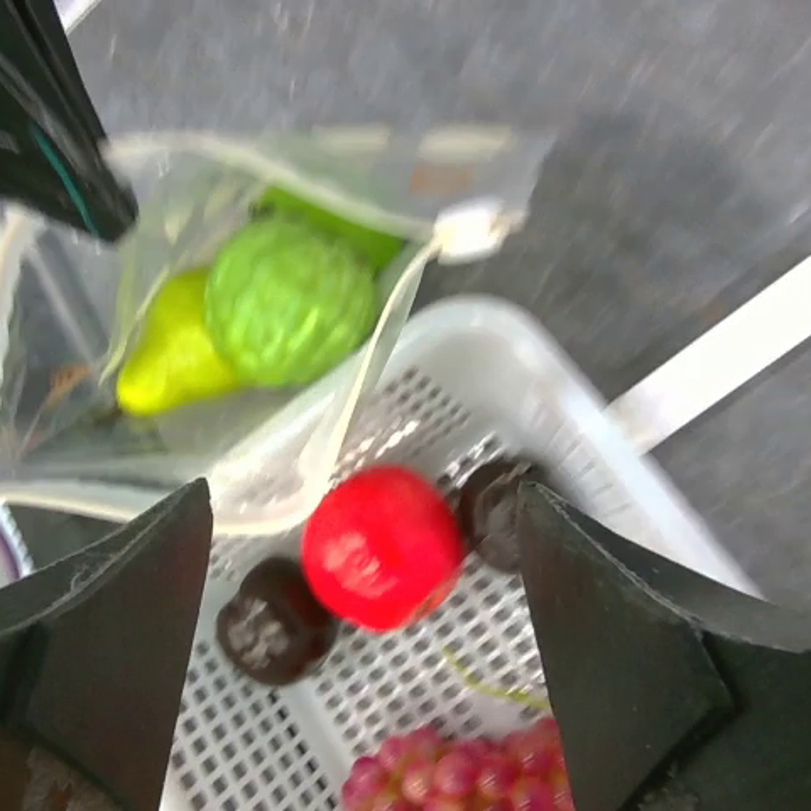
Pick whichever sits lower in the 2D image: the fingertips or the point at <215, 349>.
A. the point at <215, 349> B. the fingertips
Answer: B.
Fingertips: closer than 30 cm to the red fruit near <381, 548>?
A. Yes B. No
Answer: A.
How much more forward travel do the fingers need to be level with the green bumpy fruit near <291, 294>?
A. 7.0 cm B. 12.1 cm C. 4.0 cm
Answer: B.
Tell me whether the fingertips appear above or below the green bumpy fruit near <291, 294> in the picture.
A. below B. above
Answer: A.
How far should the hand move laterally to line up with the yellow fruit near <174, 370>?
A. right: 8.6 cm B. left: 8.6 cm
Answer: B.
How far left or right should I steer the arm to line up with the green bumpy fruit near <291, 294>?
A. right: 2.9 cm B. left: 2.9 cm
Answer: B.
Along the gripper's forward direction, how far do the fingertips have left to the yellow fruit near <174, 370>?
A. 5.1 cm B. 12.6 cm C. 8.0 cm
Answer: B.
